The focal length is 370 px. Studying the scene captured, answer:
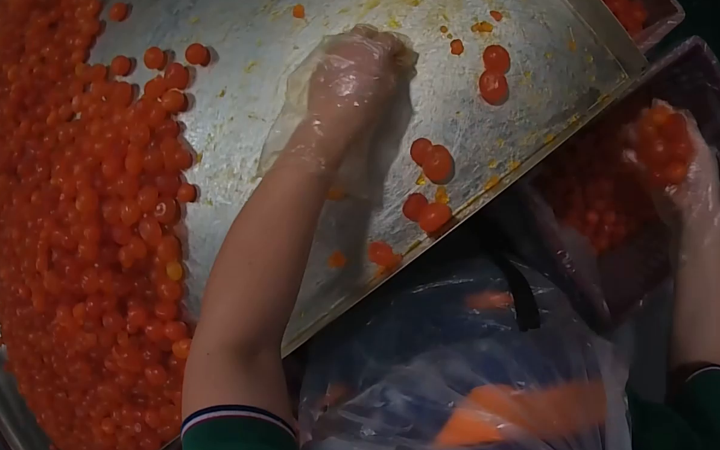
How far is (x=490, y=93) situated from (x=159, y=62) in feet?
1.363

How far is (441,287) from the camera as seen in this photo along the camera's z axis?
0.405 m

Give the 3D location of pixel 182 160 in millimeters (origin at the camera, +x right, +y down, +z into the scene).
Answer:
(-217, -78, 407)

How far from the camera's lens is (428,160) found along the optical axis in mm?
339

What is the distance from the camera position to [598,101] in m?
0.319

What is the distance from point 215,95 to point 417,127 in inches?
9.67

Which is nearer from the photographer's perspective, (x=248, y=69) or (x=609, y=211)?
(x=248, y=69)

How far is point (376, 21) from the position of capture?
0.356m

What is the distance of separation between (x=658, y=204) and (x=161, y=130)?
0.586m

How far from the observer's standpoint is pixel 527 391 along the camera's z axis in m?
0.183

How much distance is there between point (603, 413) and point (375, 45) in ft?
1.037

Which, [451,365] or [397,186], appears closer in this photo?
[451,365]

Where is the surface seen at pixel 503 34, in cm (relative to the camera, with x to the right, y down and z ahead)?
(14.5, -20.5, 33.3)

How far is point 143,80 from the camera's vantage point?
424 millimetres

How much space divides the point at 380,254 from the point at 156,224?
0.275 m

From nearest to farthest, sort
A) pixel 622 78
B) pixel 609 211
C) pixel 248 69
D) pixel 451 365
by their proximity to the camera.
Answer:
1. pixel 451 365
2. pixel 622 78
3. pixel 248 69
4. pixel 609 211

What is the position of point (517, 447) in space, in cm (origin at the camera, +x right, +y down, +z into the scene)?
(7.6, 11.3, 14.9)

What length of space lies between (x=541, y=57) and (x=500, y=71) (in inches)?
2.29

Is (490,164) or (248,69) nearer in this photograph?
(490,164)

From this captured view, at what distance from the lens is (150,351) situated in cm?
42.5

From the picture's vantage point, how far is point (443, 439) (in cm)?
17.1

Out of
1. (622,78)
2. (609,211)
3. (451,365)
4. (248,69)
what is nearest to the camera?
(451,365)

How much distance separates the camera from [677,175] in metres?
0.276
